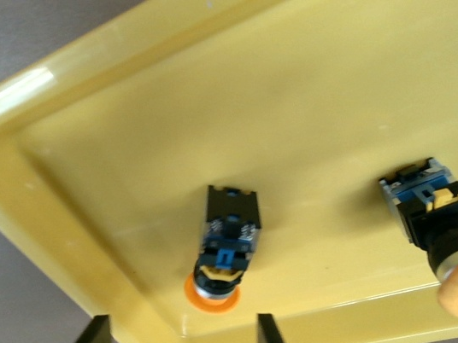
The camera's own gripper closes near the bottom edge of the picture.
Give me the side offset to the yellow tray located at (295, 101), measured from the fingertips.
5.5cm right
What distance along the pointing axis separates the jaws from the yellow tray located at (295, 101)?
1.2cm
